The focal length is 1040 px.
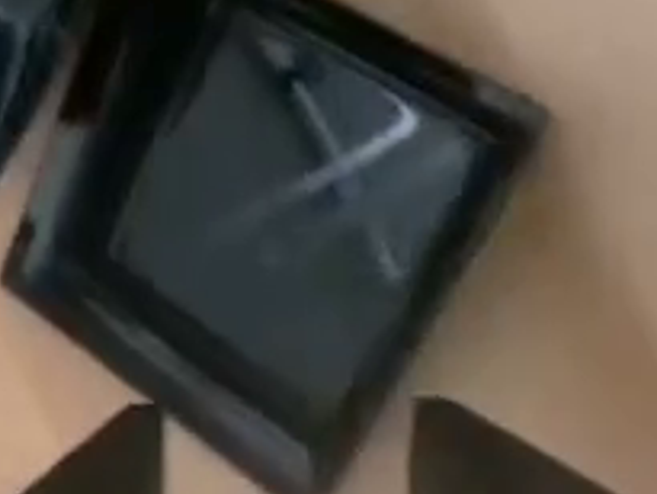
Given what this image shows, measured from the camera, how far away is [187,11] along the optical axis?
142 mm

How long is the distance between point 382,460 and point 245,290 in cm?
3.1

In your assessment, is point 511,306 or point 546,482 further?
point 511,306

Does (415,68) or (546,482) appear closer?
(546,482)

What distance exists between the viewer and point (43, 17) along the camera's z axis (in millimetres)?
143

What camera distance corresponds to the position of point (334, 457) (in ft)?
0.46

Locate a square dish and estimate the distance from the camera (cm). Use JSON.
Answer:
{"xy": [270, 245], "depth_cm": 14.2}

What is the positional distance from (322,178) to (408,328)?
0.074ft

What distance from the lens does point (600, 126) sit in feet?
0.42

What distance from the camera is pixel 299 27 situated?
13.5cm

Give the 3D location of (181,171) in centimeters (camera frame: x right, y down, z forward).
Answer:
(-2.1, -1.1, 14.7)

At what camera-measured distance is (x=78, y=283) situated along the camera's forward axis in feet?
0.51

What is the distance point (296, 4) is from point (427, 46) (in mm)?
18

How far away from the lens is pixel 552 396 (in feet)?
0.45

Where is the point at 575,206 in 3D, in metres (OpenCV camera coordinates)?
(0.029, -0.005, 0.131)

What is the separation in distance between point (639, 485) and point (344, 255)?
0.150 feet

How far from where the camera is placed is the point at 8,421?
17.7 centimetres
